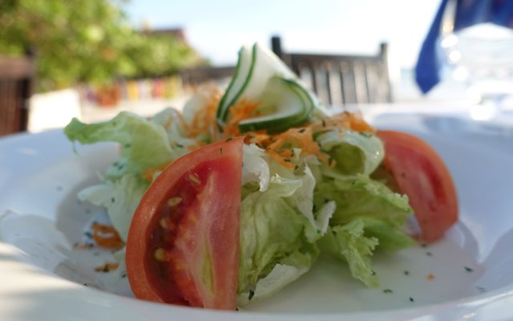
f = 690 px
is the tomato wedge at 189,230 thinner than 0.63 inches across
no
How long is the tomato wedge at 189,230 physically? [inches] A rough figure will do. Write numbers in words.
two inches
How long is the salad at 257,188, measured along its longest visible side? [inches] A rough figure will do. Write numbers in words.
six inches
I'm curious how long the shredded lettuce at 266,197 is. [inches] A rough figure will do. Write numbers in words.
six inches
